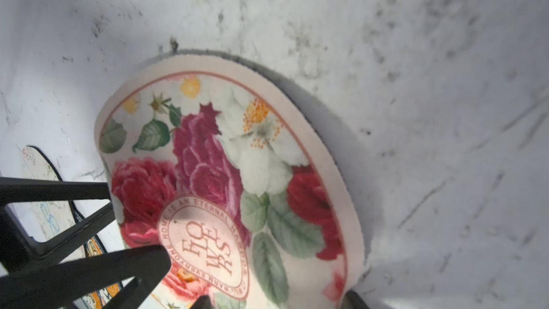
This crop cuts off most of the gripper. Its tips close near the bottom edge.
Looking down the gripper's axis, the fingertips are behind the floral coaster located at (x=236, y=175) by 2.5 centimetres.
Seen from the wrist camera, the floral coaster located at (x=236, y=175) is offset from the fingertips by 1.8 centimetres left.
